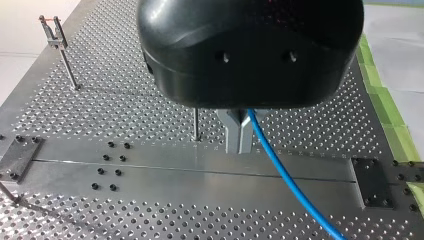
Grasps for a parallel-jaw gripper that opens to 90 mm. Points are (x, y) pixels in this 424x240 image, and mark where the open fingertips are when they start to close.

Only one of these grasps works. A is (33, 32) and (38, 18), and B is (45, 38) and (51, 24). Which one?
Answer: B

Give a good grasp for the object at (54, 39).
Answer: [[35, 32], [73, 31]]

